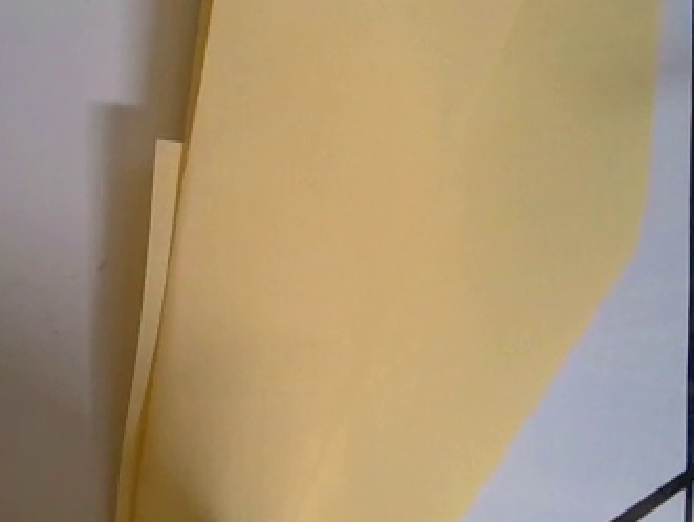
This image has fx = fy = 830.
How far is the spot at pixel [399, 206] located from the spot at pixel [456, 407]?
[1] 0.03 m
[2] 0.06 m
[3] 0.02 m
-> 1
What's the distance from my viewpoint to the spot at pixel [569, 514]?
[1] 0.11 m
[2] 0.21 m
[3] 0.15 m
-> 3
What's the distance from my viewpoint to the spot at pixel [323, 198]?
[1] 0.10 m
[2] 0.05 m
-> 1
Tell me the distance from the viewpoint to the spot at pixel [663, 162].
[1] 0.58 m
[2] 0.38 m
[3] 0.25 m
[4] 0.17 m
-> 4
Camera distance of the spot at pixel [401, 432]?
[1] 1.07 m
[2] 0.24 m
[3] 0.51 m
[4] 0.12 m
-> 4
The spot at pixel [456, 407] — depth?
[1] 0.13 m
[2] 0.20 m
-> 1
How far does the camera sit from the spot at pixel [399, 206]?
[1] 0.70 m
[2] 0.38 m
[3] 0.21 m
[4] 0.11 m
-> 4
